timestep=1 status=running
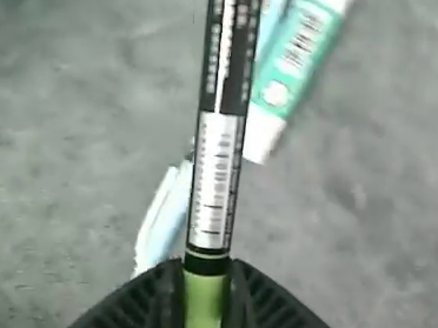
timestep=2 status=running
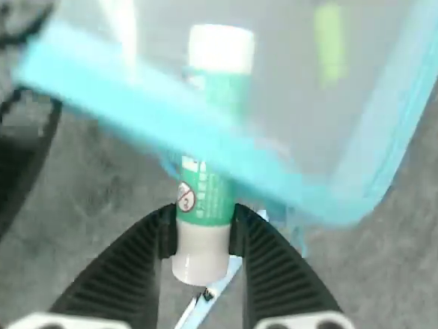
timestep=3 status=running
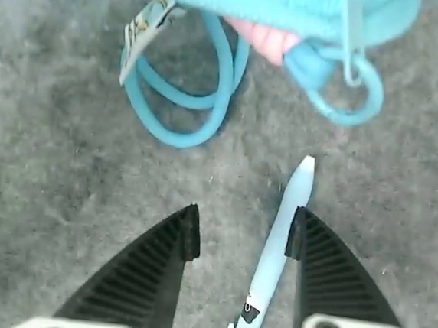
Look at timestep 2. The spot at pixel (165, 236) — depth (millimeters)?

113

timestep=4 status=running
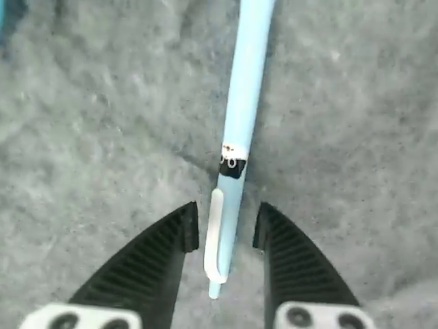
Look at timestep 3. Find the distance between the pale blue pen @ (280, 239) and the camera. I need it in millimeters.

155

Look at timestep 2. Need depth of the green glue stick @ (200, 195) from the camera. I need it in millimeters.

115

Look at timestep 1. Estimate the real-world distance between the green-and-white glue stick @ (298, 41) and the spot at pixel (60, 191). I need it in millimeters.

122

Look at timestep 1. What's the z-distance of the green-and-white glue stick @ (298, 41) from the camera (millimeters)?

223

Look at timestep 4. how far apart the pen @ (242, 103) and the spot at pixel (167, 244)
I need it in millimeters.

56

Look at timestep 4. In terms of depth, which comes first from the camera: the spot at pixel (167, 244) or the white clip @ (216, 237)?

spot at pixel (167, 244)

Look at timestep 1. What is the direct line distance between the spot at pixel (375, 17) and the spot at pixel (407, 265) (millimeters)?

116

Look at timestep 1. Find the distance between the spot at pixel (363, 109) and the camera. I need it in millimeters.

237

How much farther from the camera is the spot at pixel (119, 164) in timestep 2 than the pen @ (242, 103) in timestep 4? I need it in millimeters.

92

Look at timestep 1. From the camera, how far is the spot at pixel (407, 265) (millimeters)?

251

